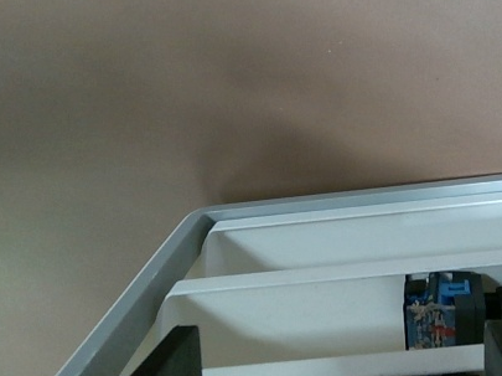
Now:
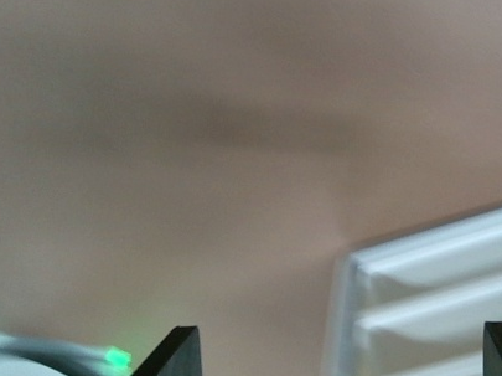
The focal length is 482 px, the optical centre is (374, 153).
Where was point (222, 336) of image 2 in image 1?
[29, 293]
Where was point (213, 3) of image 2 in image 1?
out of view
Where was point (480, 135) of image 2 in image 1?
[396, 82]
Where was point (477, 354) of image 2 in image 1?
[304, 359]
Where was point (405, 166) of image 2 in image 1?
[294, 105]
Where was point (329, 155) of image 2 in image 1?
[196, 68]
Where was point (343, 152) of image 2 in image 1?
[216, 67]
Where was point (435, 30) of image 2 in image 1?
out of view
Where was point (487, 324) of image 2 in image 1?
on the gripper
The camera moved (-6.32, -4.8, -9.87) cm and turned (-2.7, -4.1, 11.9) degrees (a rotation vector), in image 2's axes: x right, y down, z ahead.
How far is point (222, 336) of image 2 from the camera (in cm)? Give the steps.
In image 1: (29, 293)
Lens distortion: small
Corrected for the turn = (29, 293) rotated by (2.7, 4.1, -11.9) degrees = (114, 324)
Shift in x = 114 − 222 = -108 px
Pixels from centre = 114 − 374 = -260 px
Depth = (focal length × move right − pixels from centre × move ahead) ÷ shift = (482 × (-6.32) − (-260) × (-9.87)) ÷ (-108) = (-3046.24 − 2566.2) ÷ (-108) = -5612.44 ÷ (-108) = 52.0 cm
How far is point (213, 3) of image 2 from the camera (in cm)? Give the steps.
In image 1: out of view, so can't triangulate
Depth ≈ 35.9 cm
